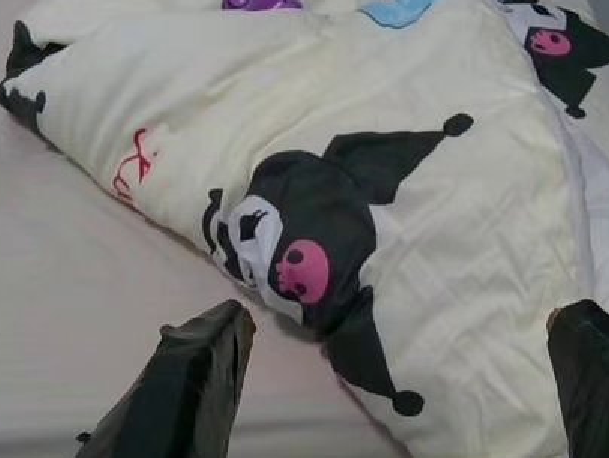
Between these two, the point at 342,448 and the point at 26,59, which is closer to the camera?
the point at 342,448

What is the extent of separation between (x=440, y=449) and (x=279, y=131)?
227mm

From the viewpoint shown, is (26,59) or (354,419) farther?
(26,59)

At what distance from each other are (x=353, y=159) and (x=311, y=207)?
0.040 meters

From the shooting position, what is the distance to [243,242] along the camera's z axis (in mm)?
388

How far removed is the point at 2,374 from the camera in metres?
0.422

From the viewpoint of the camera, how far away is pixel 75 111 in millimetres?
494

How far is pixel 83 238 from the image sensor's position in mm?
489

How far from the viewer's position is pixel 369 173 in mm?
365

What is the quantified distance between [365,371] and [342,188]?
0.357 feet

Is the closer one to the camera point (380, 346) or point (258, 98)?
point (380, 346)

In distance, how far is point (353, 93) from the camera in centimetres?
41.9

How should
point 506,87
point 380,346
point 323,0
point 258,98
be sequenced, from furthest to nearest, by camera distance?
point 323,0
point 258,98
point 506,87
point 380,346

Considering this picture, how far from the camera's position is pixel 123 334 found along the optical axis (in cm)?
43.5

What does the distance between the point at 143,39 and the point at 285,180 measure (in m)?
0.191

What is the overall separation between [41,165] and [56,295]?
0.462 feet

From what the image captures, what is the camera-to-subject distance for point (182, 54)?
18.67 inches

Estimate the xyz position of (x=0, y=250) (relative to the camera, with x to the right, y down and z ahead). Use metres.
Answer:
(-0.236, 0.017, 0.487)

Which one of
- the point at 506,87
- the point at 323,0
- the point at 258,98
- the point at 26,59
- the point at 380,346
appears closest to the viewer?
the point at 380,346

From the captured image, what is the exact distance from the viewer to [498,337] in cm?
30.9

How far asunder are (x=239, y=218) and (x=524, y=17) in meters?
0.393

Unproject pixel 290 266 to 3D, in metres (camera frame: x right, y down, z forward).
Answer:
(-0.008, 0.023, 0.364)

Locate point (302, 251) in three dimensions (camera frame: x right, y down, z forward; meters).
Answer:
(0.000, 0.014, 0.360)
